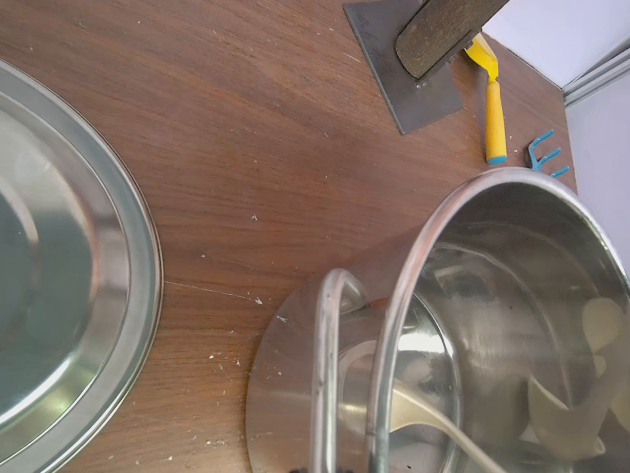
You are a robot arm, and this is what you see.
<question>the lid seen at column 8, row 281 less than 90 mm from the end effector fingertips
(Y/N)</question>
<answer>N</answer>
